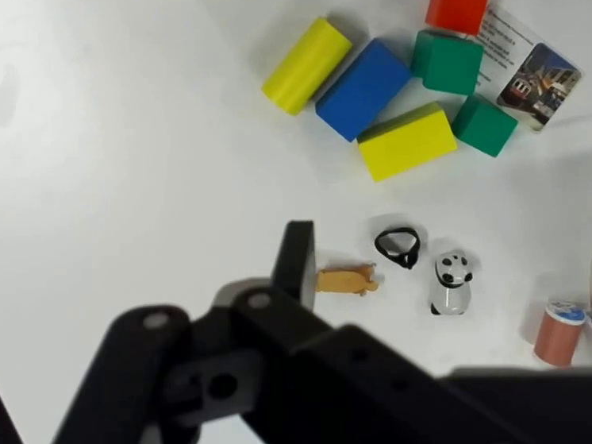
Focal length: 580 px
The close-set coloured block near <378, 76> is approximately 3.4 cm in width.
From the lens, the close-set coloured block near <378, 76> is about 35.9 cm away.
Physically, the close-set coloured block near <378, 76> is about 6.0 cm in length.
